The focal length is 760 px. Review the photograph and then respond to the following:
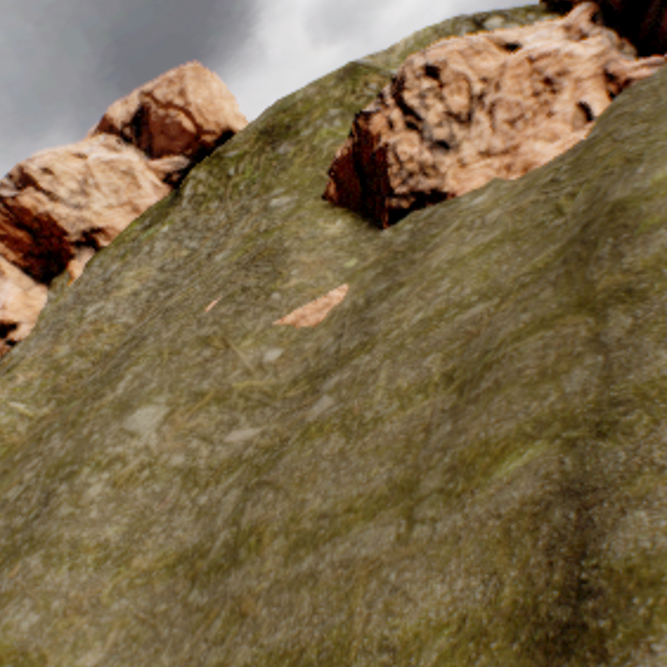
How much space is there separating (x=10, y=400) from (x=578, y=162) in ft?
93.4

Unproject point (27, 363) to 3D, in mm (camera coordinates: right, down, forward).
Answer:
(-17795, 1652, 42263)

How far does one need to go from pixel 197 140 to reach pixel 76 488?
147 ft

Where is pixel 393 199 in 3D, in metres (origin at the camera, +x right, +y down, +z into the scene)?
(2.31, -5.47, 30.76)

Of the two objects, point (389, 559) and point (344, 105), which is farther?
point (344, 105)

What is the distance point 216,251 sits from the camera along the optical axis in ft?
137

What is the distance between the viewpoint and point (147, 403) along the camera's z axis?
84.8 feet

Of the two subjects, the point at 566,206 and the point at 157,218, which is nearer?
the point at 566,206

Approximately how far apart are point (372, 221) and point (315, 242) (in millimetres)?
2610

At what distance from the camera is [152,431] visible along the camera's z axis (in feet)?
78.8

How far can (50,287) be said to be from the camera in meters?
59.4

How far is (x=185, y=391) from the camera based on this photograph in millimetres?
25510

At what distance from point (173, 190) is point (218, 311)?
3270 centimetres

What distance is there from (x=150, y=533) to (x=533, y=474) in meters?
11.8

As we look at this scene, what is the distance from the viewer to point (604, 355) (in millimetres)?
12002

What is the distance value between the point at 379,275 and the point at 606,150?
8.15m

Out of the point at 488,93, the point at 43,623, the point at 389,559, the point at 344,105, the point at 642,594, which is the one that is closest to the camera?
the point at 642,594

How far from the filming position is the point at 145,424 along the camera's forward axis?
24607mm

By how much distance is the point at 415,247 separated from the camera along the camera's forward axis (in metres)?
25.7

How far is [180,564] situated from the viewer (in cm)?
1713

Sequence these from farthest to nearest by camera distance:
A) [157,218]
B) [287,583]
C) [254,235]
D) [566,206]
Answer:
[157,218] > [254,235] > [566,206] > [287,583]

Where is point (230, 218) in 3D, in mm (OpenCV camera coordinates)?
(-6551, -7213, 46358)

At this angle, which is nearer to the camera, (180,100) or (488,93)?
(488,93)
